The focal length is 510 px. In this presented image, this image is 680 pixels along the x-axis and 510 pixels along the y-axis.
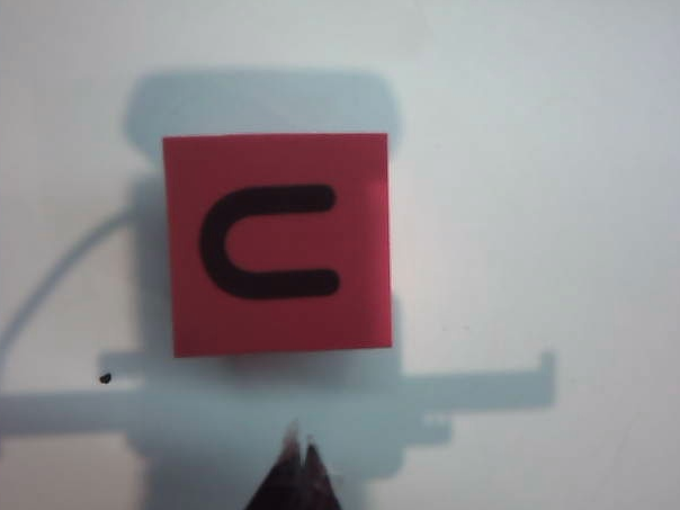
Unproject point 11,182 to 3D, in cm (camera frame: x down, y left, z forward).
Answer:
(-2.2, 10.1, 16.1)

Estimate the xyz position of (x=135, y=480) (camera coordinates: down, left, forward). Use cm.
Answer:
(7.3, 6.6, 16.8)

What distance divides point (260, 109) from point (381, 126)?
3.9cm

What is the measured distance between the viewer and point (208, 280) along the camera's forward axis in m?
0.118

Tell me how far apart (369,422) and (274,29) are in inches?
5.23

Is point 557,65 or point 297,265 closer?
point 297,265

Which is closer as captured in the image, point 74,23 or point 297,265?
point 297,265

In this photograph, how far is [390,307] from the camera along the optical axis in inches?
4.76

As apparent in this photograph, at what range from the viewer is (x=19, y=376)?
0.164 m

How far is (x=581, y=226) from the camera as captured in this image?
17.6 centimetres

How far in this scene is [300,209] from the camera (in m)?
0.118

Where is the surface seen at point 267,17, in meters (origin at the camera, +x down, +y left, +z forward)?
(-0.076, 0.023, 0.164)

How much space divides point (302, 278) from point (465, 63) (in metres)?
0.100

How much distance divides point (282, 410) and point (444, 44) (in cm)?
13.3

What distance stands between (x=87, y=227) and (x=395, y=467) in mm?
128

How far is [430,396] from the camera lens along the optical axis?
6.89 inches

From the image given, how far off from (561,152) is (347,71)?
0.078m

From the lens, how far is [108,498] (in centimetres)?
16.8

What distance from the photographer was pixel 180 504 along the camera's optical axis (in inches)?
6.70

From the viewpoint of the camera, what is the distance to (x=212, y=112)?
16.5 centimetres
